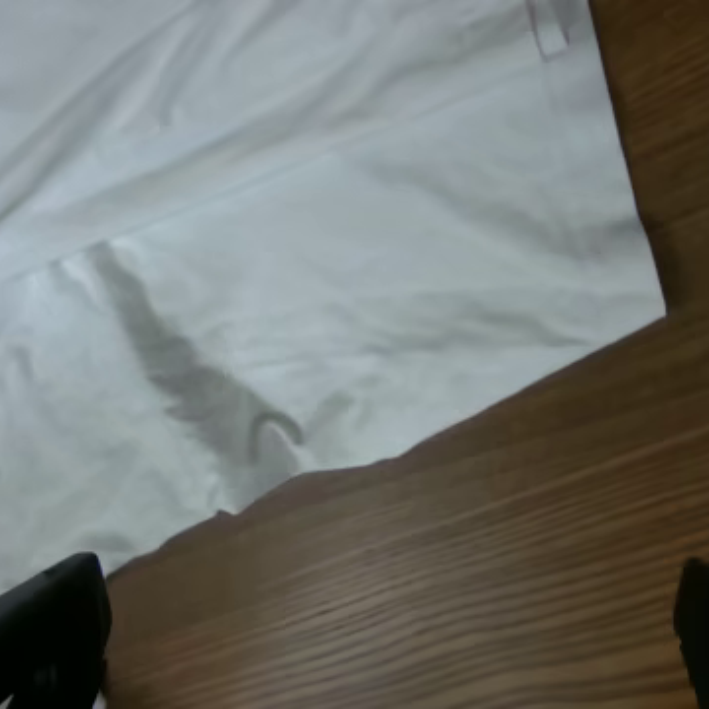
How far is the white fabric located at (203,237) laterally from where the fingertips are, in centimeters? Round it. left 10 centimeters
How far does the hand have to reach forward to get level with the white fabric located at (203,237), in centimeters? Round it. 23 centimeters
